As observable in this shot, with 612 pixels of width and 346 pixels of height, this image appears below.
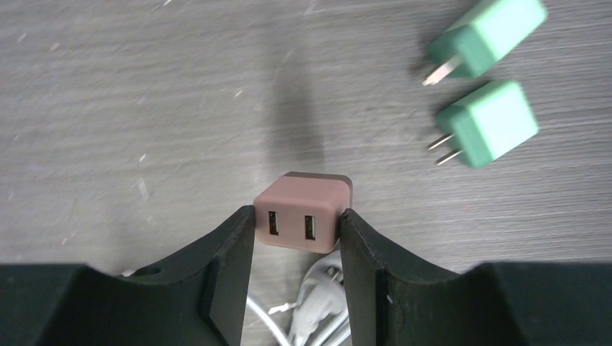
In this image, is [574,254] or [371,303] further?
[574,254]

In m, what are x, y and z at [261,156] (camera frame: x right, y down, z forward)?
(-0.029, -0.015, 0.226)

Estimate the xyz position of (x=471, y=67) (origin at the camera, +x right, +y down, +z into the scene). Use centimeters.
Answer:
(9.2, -5.9, 16.8)

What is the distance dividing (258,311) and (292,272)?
40 millimetres

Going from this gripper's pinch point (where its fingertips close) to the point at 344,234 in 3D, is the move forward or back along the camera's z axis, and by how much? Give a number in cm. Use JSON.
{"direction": "back", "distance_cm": 1.8}

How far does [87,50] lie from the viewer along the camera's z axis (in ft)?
0.679

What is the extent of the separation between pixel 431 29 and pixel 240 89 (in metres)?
0.130

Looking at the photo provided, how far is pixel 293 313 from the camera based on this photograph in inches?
9.80

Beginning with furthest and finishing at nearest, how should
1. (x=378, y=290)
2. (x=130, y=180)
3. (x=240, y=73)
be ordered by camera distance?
1. (x=130, y=180)
2. (x=240, y=73)
3. (x=378, y=290)

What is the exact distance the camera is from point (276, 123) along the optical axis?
0.219 meters

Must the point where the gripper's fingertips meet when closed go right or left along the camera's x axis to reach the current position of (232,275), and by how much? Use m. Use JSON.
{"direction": "left", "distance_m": 0.020}

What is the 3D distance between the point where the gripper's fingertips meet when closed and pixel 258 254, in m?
0.114

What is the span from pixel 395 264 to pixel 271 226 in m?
0.073

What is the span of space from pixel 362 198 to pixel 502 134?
0.099m

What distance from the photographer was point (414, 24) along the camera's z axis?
19.8 cm

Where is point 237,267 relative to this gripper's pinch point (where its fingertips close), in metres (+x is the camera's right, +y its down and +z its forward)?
(-0.020, 0.014, -0.039)

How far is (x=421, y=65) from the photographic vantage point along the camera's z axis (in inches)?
8.07

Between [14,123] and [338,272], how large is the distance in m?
0.258

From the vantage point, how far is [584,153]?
220 mm

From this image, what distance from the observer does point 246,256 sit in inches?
5.00

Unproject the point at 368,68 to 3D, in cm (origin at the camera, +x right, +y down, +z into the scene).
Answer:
(4.4, -7.2, 20.7)

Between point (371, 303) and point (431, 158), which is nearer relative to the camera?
point (371, 303)

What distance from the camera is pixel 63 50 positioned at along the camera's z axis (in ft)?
0.680

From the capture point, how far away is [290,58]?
20.6 cm

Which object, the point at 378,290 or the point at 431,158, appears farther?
the point at 431,158

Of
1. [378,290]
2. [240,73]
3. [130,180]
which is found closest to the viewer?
[378,290]

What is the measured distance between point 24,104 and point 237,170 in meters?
0.156
